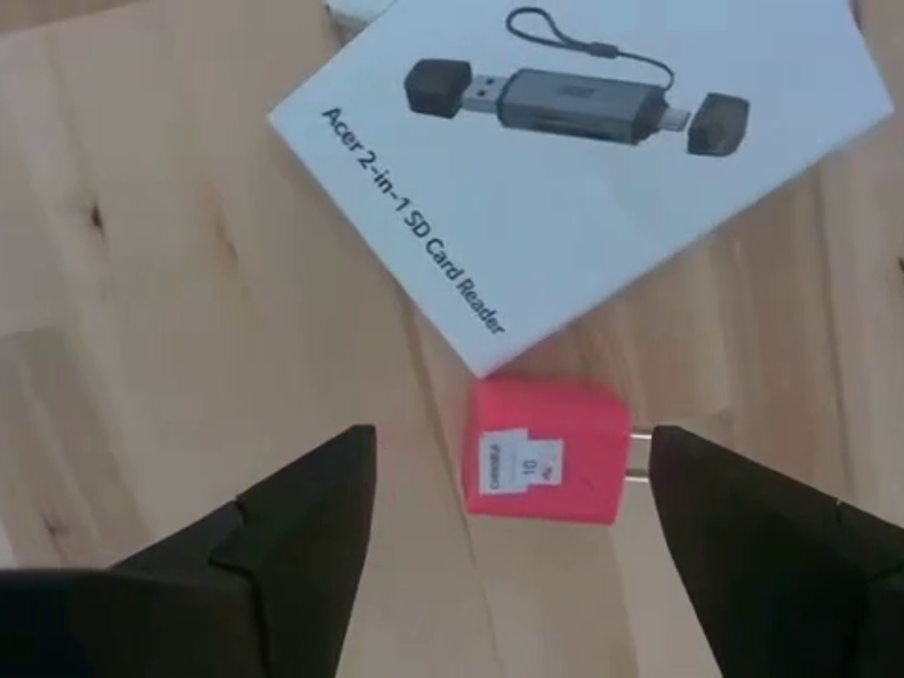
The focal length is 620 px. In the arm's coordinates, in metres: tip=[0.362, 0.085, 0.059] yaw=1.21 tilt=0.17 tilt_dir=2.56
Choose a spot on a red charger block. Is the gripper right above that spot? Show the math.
Red charger block: at (550, 426)
Where the gripper would land: (493, 376)
Gap right in the image ≈ 0.013 m
Gap up in the image ≈ -0.009 m
Image right, in the arm's axes = (cos(yaw), sin(yaw)) = (cos(1.21), sin(1.21)) = (0.353, 0.936)
Image up, in the arm's axes = (-sin(yaw), cos(yaw)) = (-0.936, 0.353)
Move = gap right × image right + gap up × image up = 0.013 × (0.353, 0.936) + (-0.009) × (-0.936, 0.353) = (0.013, 0.009) m
New position = tip + move = (0.362, 0.085) + (0.013, 0.009) = (0.375, 0.094) m
Distance to move = √(0.013² + 0.009²) = 0.016 m
Lined up (within 0.02 m)? 0.016 < 0.02, so yes
